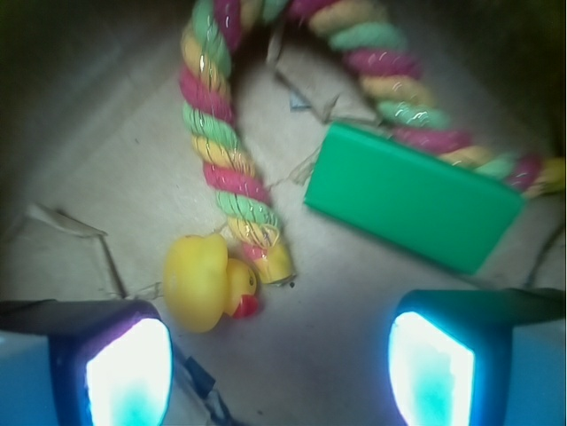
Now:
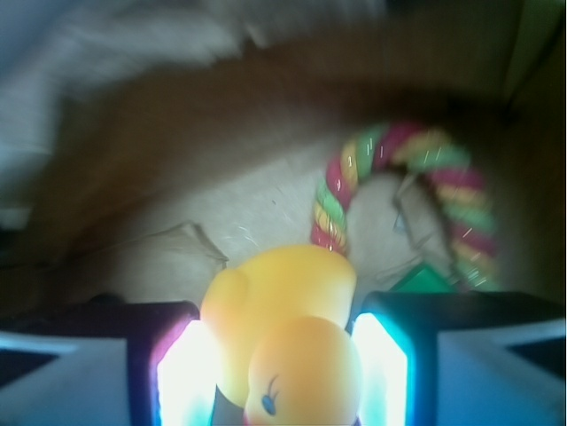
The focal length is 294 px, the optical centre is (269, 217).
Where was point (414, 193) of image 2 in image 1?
[295, 54]
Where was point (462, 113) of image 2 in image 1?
out of view
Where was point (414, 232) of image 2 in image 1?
[313, 102]
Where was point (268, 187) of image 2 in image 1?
[123, 125]
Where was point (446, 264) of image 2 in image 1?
[369, 122]
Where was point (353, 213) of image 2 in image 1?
[234, 111]
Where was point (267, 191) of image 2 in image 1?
[123, 130]
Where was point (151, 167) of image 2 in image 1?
out of view
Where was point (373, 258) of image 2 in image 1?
[280, 155]
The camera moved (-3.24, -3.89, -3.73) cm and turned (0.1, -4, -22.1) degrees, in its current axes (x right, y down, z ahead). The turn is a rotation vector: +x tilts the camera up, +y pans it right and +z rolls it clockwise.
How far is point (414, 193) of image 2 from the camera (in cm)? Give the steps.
Match in image 1: (295, 54)
Lens distortion: small
Corrected for the turn = (295, 54) rotated by (-0.1, 4, 22.1) degrees = (376, 78)
Disparity in y = 78 - 193 = -115 px
Pixels from centre = 78 - 217 = -139 px
Depth = (focal length × move down - pixels from centre × move ahead) / disparity = (294 × (-3.89) - (-139) × (-3.73)) / (-115) = (-1143.66 - 518.47) / (-115) = -1662.13 / (-115) = 14.5 cm
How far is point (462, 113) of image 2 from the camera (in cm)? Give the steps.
Match in image 1: out of view, so can't triangulate
Depth ≈ 13.5 cm
